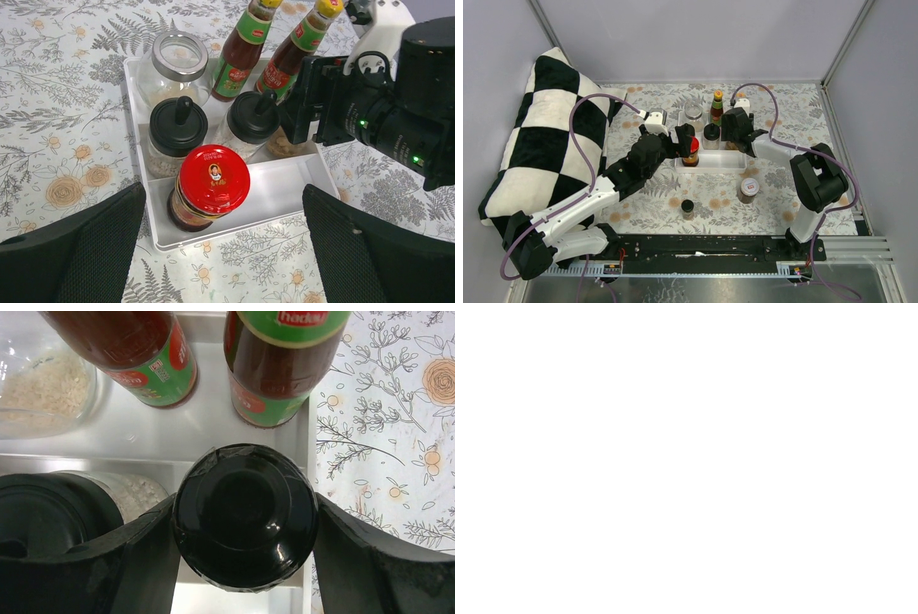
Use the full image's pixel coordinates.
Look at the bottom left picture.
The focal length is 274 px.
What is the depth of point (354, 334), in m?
0.226
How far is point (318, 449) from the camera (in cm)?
22.0
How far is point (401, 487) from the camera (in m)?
0.220
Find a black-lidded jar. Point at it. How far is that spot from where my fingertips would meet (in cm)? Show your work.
Where the fingertips would meet: pixel (247, 499), depth: about 14.9 cm
Black-lidded jar: pixel (244, 526), depth: about 10.1 cm
Ahead = object depth - fingertip depth = 10.1 - 14.9 = -4.8 cm
Right of the fingertips: about -0.1 cm
Down from the fingertips: about 0.4 cm
Total distance = sqrt(ahead^2 + right^2 + down^2) = sqrt((-4.8)^2 + (-0.1)^2 + 0.4^2) = 4.8 cm
